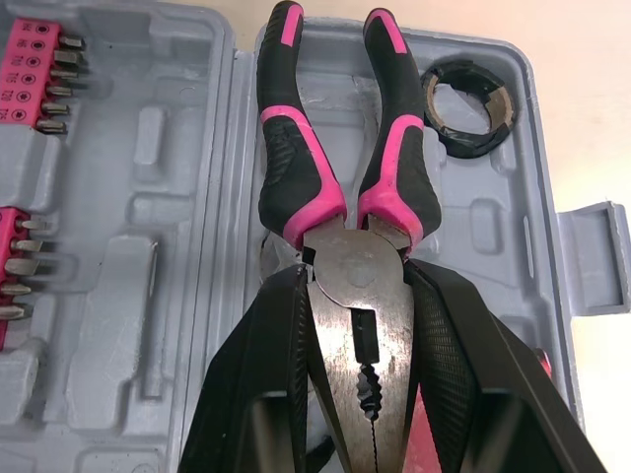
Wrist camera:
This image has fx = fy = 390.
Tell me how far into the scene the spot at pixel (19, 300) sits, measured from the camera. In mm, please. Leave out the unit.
127
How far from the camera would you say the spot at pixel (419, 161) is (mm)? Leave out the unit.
109
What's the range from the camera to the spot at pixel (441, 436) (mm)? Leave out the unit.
70
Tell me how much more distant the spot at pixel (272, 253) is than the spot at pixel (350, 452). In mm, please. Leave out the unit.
66
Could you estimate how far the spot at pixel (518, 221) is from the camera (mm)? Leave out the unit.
157
